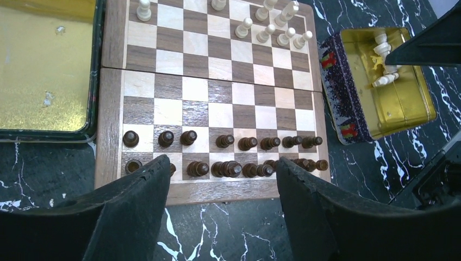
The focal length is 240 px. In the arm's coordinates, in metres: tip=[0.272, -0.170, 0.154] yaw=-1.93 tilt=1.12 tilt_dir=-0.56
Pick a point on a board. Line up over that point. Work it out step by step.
Board: at (175, 89)
Going straight down, the gripper lands at: (187, 168)
Offset right in the picture: about -0.015 m
Offset up in the picture: about 0.088 m
Picture right, in the arm's axes = (cos(yaw), sin(yaw)) = (cos(-1.93), sin(-1.93)) = (-0.352, -0.936)
Picture up, in the arm's axes = (-sin(yaw), cos(yaw)) = (0.936, -0.352)
Move = offset right * picture right + offset up * picture up = -0.015 * (-0.352, -0.936) + 0.088 * (0.936, -0.352) = (0.088, -0.017) m
New position = tip + move = (0.272, -0.170) + (0.088, -0.017) = (0.360, -0.187) m
Length of the move = sqrt(0.088^2 + (-0.017)^2) = 0.090 m
Lined up to begin with (within 0.02 m)? 0.090 >= 0.02, so no
